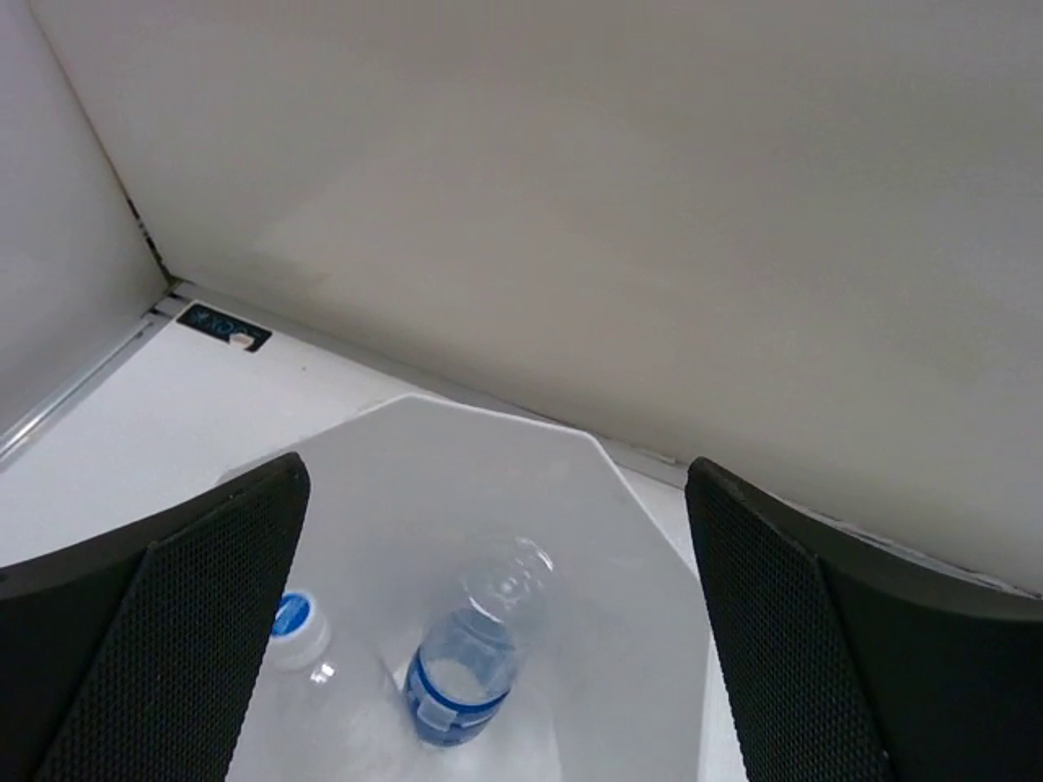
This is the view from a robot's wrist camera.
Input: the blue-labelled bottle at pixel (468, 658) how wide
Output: 5.6 centimetres.
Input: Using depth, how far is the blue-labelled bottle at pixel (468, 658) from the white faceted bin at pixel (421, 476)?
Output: 13.5 centimetres.
